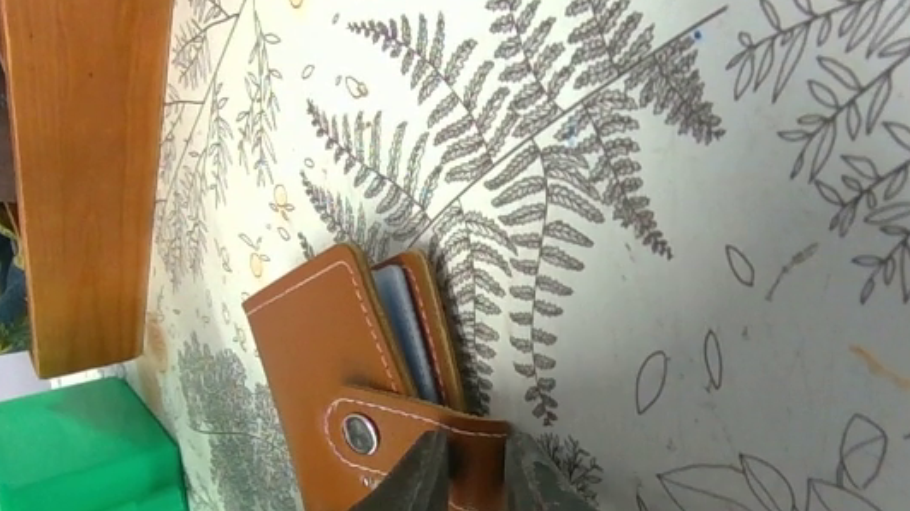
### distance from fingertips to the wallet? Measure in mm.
44

